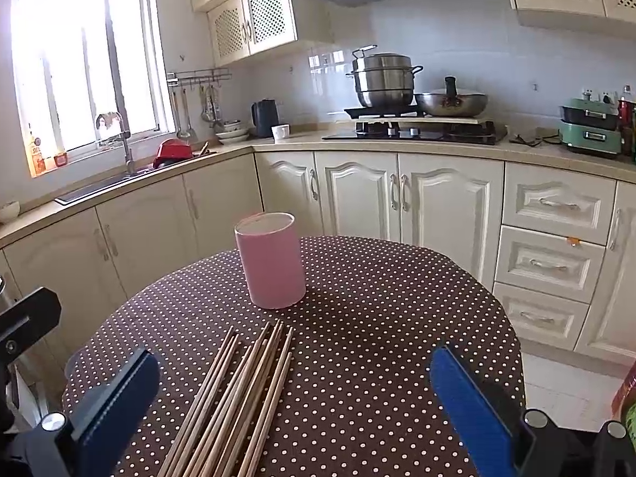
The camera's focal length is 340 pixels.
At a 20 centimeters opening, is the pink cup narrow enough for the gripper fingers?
Yes.

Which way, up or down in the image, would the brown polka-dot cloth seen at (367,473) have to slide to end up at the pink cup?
up

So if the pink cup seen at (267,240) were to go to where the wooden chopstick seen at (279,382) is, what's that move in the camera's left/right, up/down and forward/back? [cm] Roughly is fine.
right by 2, down by 15, back by 9

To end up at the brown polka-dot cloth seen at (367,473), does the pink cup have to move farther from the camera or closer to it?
closer

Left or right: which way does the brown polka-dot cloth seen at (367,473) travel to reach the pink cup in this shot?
left

